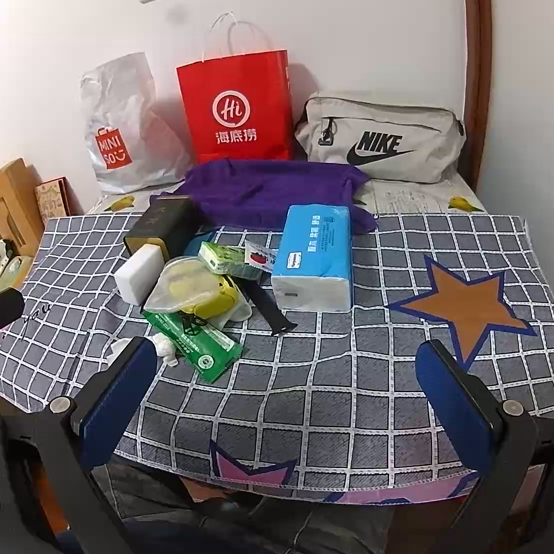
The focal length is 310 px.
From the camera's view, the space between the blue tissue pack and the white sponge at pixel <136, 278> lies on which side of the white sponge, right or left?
Right

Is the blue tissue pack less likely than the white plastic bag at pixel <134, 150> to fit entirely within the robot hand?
No

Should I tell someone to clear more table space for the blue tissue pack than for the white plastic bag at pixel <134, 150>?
No

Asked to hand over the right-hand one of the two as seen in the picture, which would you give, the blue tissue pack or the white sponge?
The blue tissue pack

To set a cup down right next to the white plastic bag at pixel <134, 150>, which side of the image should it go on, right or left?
Left

